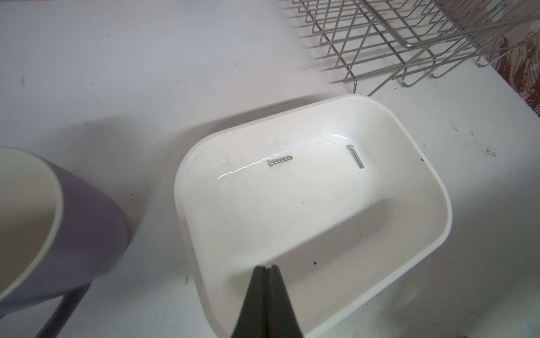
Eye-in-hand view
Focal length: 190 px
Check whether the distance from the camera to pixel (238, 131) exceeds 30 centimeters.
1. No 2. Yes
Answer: 1.
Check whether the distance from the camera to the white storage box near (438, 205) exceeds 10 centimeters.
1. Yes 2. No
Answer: 1.
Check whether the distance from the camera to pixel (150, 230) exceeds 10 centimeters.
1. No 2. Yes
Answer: 2.
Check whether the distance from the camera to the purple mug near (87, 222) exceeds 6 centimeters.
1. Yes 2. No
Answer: 1.
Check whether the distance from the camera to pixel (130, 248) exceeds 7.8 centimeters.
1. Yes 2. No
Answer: 1.
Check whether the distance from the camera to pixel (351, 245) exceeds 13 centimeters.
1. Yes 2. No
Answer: 1.
